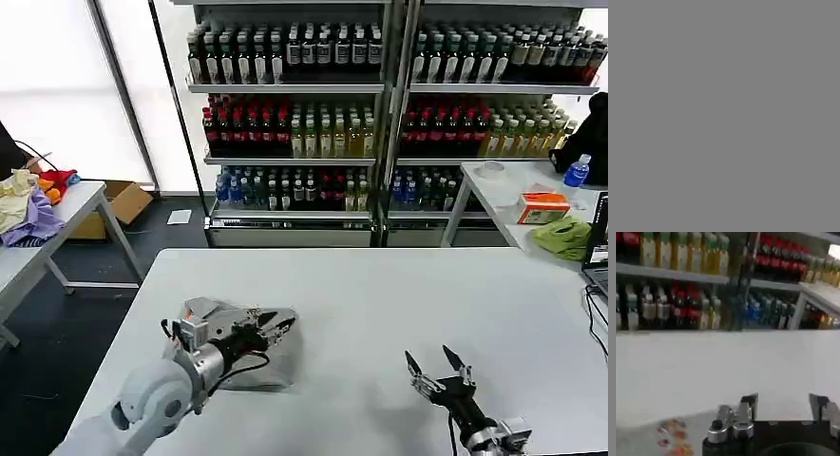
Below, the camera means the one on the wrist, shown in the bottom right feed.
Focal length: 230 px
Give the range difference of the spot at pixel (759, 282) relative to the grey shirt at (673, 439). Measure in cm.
about 107 centimeters
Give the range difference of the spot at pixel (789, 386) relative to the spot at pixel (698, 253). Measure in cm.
about -77 centimeters
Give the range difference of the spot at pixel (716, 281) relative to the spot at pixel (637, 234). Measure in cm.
about 19 centimeters
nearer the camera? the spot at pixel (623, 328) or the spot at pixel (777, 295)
the spot at pixel (623, 328)
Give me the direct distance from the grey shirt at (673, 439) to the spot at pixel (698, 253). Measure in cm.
about 107 centimeters
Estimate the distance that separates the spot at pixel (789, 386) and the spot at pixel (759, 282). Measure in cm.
about 106 centimeters
